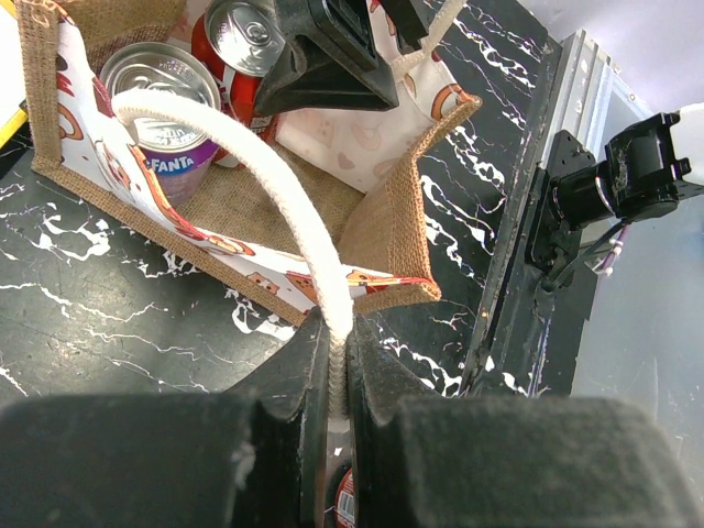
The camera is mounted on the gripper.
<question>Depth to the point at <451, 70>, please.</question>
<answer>~47.5 centimetres</answer>
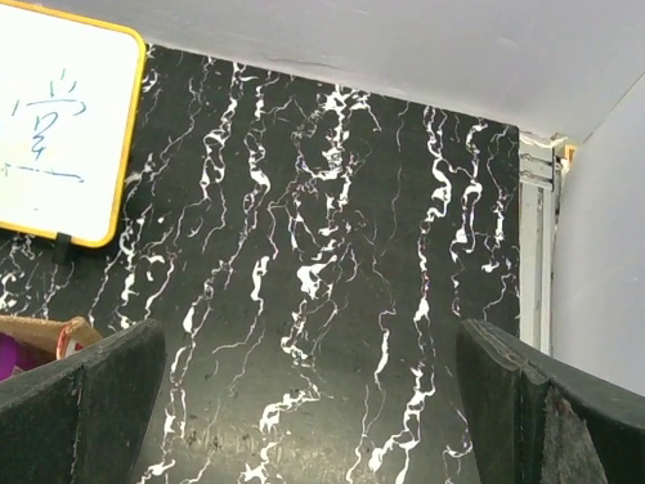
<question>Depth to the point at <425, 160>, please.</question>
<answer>~64.1 centimetres</answer>
